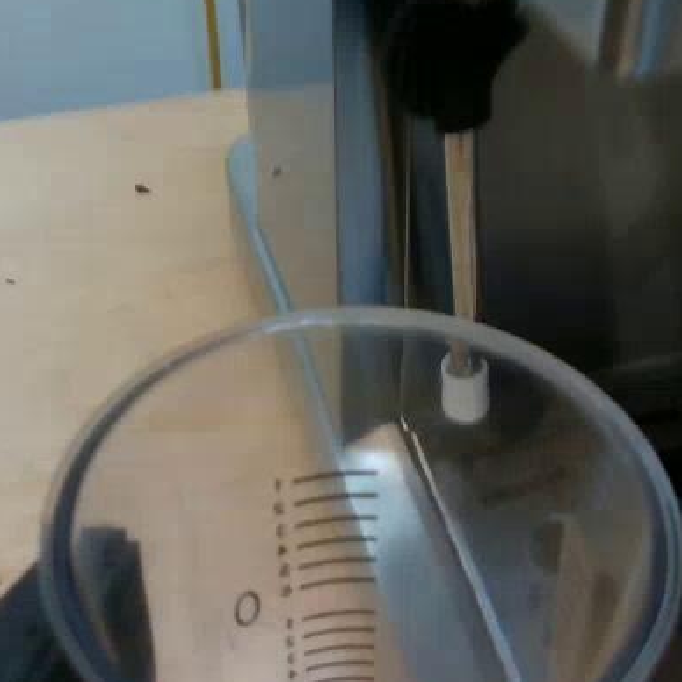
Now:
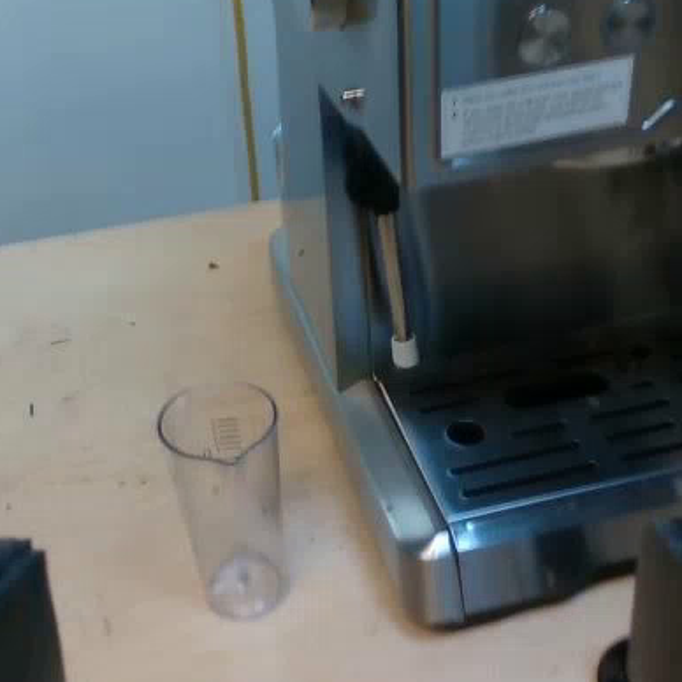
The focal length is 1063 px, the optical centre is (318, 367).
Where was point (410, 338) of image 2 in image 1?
[478, 370]
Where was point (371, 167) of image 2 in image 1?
[436, 27]
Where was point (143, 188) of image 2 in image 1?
[74, 66]
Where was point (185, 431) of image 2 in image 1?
hidden
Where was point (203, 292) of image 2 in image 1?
[125, 231]
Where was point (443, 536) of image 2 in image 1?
out of view
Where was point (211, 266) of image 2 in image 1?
[140, 190]
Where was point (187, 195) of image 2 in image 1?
[132, 77]
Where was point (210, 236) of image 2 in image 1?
[141, 141]
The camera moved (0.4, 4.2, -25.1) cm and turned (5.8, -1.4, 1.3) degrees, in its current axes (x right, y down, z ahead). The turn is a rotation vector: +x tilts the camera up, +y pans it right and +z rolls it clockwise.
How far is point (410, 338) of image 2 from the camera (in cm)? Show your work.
Match in image 1: (478, 370)
Lens distortion: small
With the camera's turn undone = (478, 370) rotated by (-5.8, 1.4, -1.3) degrees = (507, 474)
Disparity in y = 474 − 338 = 136 px
Pixels from centre = 474 − 367 = 107 px
Depth = (focal length × move down − pixels from centre × move ahead) / disparity = (1063 × 4.2 − 107 × (-25.1)) / 136 = (4464.6 − (-2685.7)) / 136 = 7150.3 / 136 = 52.6 cm
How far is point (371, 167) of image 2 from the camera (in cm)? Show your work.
Match in image 1: (436, 27)
Lens distortion: small
With the camera's turn undone = (436, 27) rotated by (-5.8, 1.4, -1.3) degrees = (453, 139)
Disparity in x = 453 − 371 = 82 px
Pixels from centre = 453 − 318 = 135 px
Depth = (focal length × move right − pixels from centre × move ahead) / disparity = (1063 × 0.4 − 135 × (-25.1)) / 82 = (425.2 − (-3388.5)) / 82 = 3813.7 / 82 = 46.5 cm
